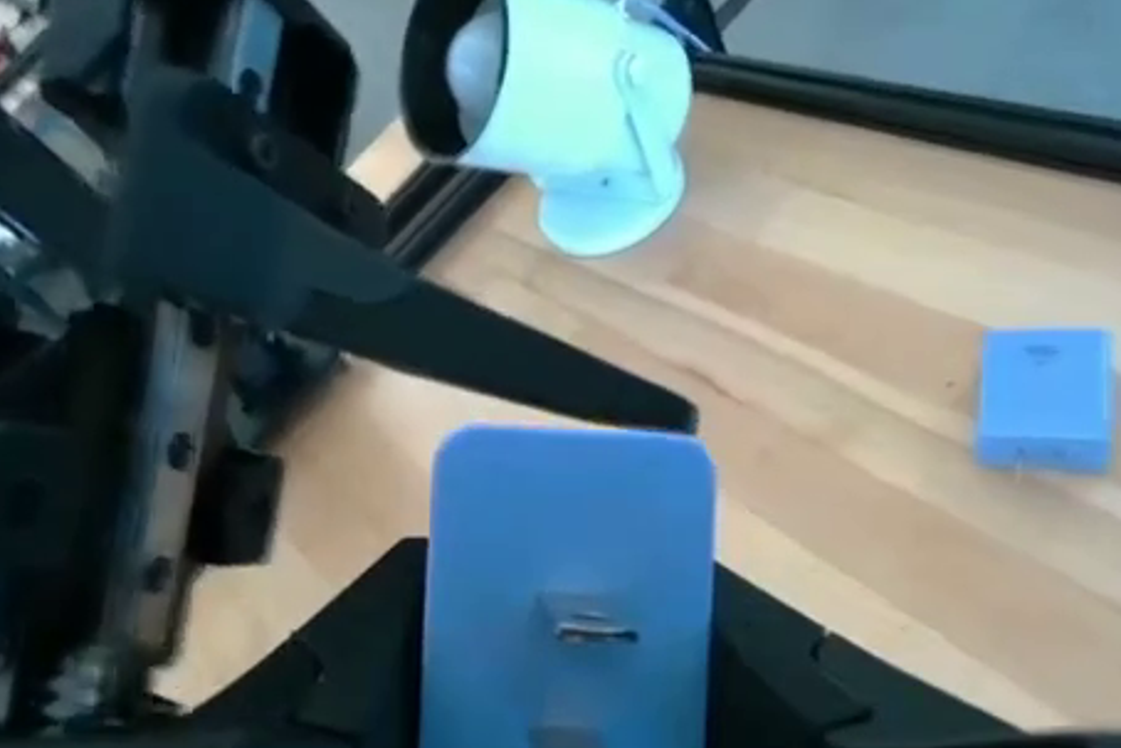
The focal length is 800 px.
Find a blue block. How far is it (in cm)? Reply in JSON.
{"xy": [1048, 374], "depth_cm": 33.7}
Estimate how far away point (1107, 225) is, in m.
0.383
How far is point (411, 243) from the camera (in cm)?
62.1
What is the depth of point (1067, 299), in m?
0.374
